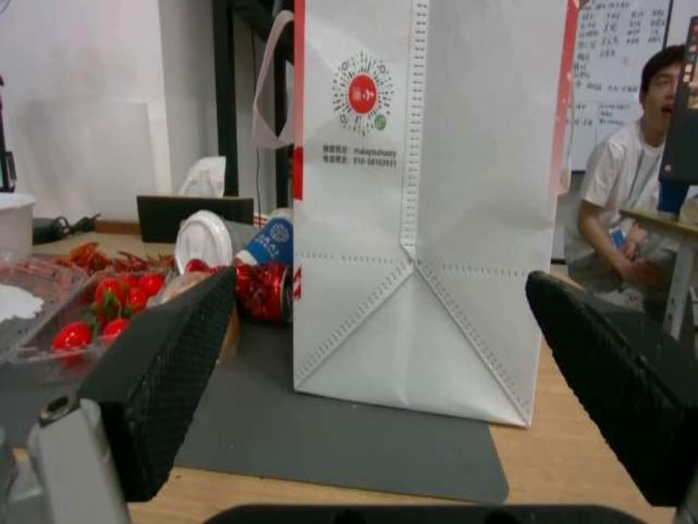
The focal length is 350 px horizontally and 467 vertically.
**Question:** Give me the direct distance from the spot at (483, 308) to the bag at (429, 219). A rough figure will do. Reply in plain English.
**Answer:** Roughly 62mm in a straight line.

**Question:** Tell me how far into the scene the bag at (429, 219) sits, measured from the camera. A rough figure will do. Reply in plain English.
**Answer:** Close to 259mm.

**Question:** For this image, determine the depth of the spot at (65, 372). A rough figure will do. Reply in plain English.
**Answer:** Maybe 309mm.

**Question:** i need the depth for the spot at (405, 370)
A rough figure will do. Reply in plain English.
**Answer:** It's roughly 278mm from the lens.

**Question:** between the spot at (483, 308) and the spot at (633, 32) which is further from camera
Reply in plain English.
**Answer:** It's the spot at (633, 32).

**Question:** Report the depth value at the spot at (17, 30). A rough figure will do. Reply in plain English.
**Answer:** Approximately 821mm.

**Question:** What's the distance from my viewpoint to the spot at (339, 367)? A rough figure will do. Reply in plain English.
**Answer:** Maybe 288mm.

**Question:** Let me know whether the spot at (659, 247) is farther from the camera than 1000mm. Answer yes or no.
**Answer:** Yes.

